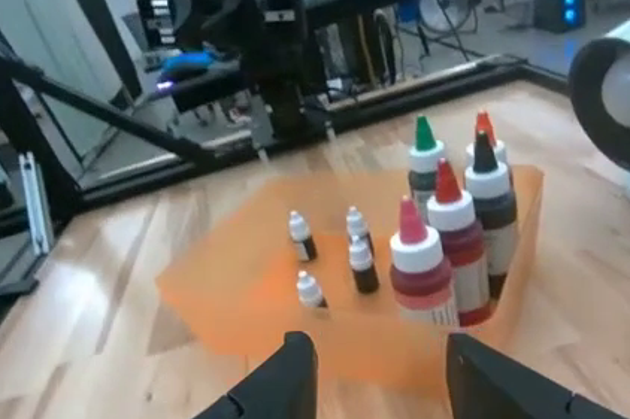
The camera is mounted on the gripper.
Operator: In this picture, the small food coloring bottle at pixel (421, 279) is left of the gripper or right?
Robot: The lateral correction needed for the small food coloring bottle at pixel (421, 279) is to the right.
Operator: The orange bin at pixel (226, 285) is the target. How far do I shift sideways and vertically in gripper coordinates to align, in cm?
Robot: In the gripper's frame, pointing the fingers straight at the orange bin at pixel (226, 285) calls for a shift of 10.5 cm left and 10.4 cm down.
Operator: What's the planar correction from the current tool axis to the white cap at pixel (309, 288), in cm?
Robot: In the gripper's frame, pointing the fingers straight at the white cap at pixel (309, 288) calls for a shift of 3.0 cm left and 8.1 cm down.
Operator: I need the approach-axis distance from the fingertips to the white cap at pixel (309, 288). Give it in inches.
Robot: Ignoring sideways offset, the white cap at pixel (309, 288) is ahead of the fingertips along the tool axis by 8.9 in.
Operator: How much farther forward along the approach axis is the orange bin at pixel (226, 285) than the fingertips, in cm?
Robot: The gripper's remaining advance to be level with the orange bin at pixel (226, 285) is 28.7 cm.
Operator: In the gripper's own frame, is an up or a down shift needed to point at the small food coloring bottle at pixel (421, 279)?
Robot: For pointing at the small food coloring bottle at pixel (421, 279), the required vertical shift in the gripper's frame is down.
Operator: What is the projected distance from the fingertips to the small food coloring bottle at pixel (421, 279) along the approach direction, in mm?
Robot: The forward distance from the fingertips along the tool axis to the small food coloring bottle at pixel (421, 279) is 147 mm.
